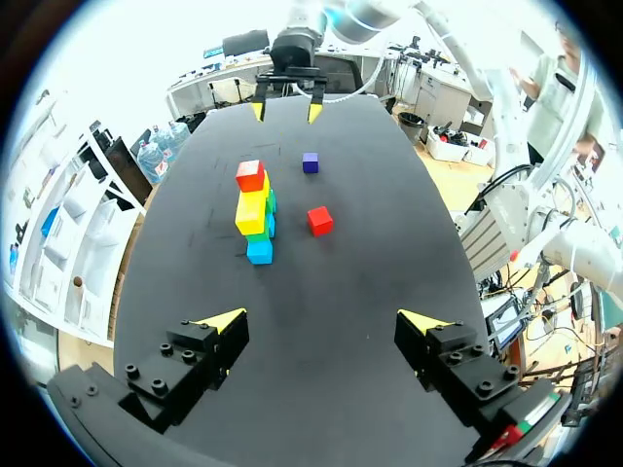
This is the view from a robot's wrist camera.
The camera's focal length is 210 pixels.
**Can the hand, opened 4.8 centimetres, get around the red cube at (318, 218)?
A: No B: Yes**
B

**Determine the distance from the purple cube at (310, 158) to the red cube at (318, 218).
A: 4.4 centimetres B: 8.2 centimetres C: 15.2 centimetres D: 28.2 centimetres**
C

